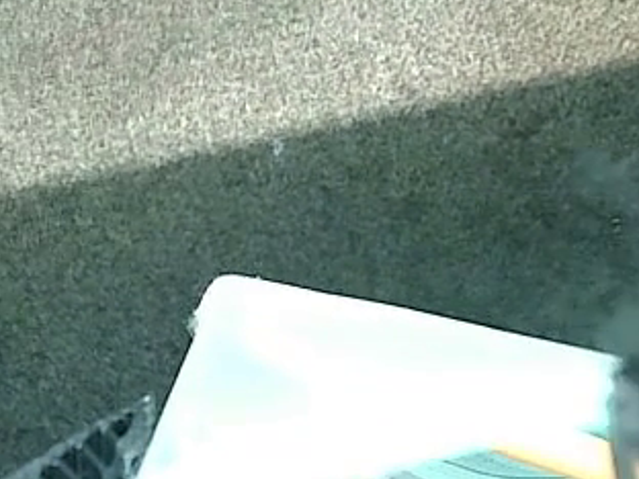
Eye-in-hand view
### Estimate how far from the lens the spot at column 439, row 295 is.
about 10.6 inches

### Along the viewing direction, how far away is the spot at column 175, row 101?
about 10.8 inches

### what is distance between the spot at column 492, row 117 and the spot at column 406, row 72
about 1.1 inches

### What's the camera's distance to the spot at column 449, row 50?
about 10.6 inches

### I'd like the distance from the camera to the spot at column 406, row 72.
about 10.7 inches

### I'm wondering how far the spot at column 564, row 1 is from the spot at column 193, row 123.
about 4.3 inches

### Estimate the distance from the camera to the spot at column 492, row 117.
about 10.6 inches

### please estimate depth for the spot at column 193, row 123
about 10.8 inches

